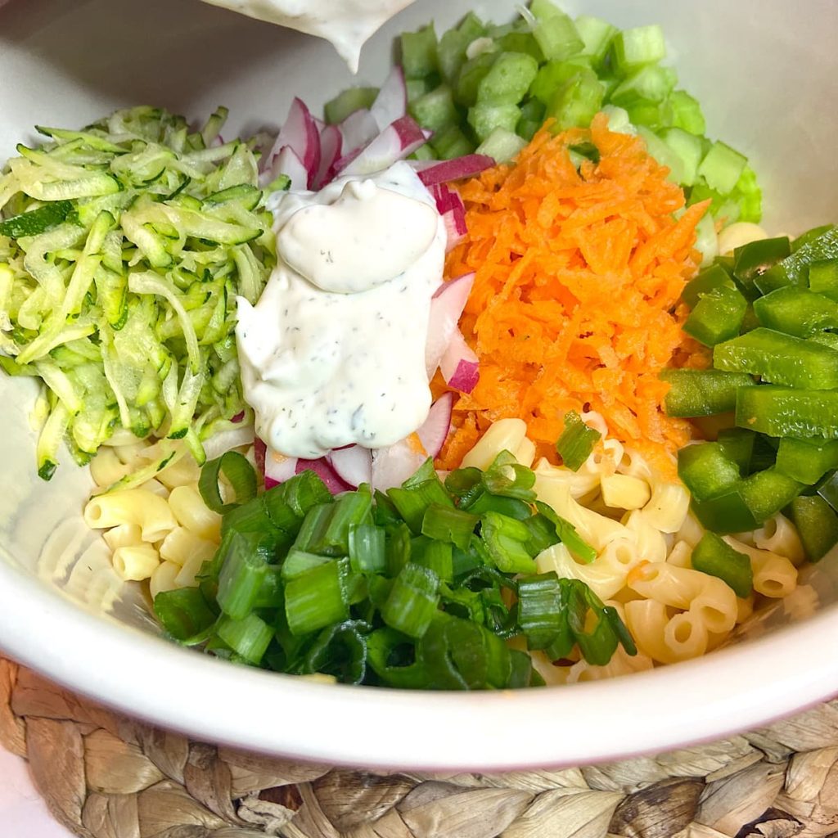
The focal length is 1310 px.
Tell me how wide the diced celery at [507, 79] is. Answer: 1.3 cm
Estimate depth: the radish slice at [445, 318]. Answer: 33.5 cm
Depth to the green pepper piece at [702, 391], please. Answer: 32.5 cm
Teleop here, how wide is the green pepper piece at [702, 391] so I can set the jaws? Answer: 1.2 cm
Figure out the length of the diced celery at [507, 79]. Answer: 2.0 cm
How long is the radish slice at [445, 318] please? Answer: 2.9 cm
how long the chopped green onion at [241, 574] is? Answer: 1.8 cm
